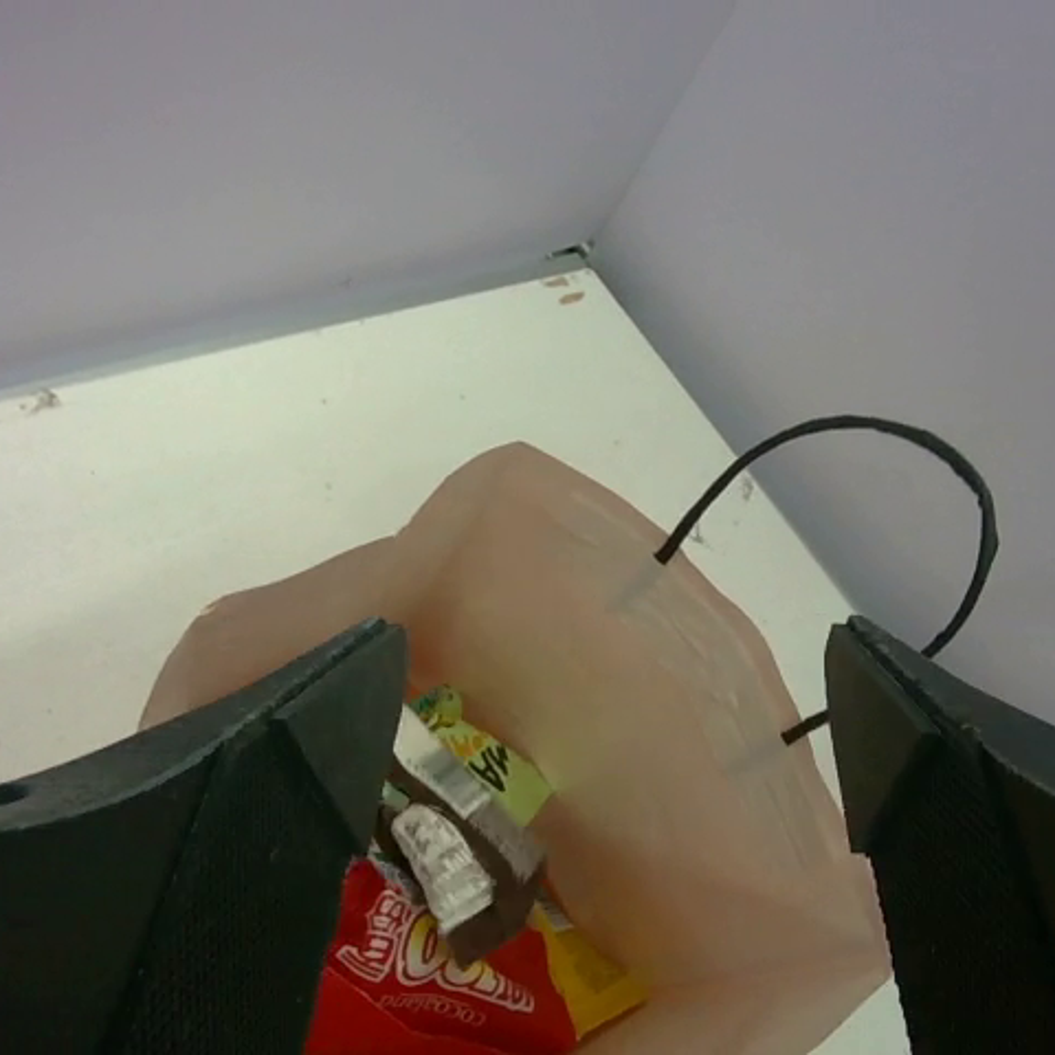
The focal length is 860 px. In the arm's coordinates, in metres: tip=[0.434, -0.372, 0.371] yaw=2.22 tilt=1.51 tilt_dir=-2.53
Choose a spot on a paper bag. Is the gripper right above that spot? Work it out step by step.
Paper bag: pixel (691, 829)
Going straight down, the gripper lands at: (287, 998)
Gap right in the image ~ 0.107 m
Gap up in the image ~ 0.037 m
Image right, in the arm's axes = (cos(yaw), sin(yaw)) = (cos(2.22), sin(2.22)) = (-0.605, 0.797)
Image up, in the arm's axes = (-sin(yaw), cos(yaw)) = (-0.797, -0.605)
Move = gap right * image right + gap up * image up = 0.107 * (-0.605, 0.797) + 0.037 * (-0.797, -0.605) = (-0.094, 0.063) m
Target = tip + move = (0.434, -0.372) + (-0.094, 0.063) = (0.340, -0.309) m
Distance to move = sqrt((-0.094)**2 + 0.063**2) = 0.113 m
Lined up (within 0.02 m)? 0.113 >= 0.02, so no
